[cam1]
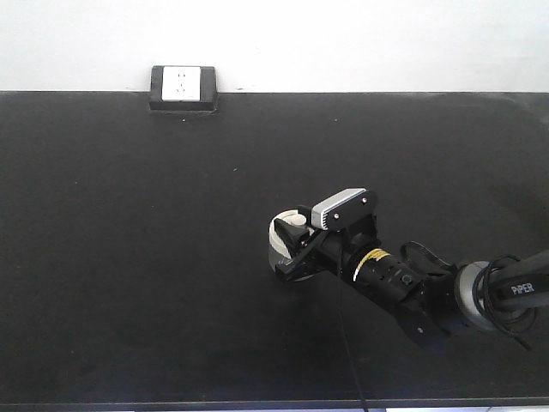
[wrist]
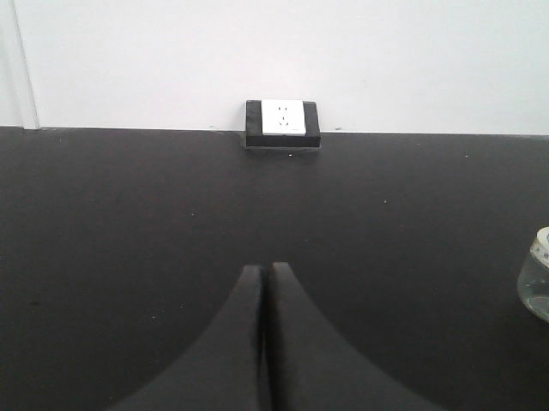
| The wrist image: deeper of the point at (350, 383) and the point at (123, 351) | The point at (123, 351) |
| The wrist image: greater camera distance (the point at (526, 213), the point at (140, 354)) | The point at (526, 213) |
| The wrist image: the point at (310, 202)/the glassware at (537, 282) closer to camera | The glassware at (537, 282) |
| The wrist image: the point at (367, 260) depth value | 20.4 inches |
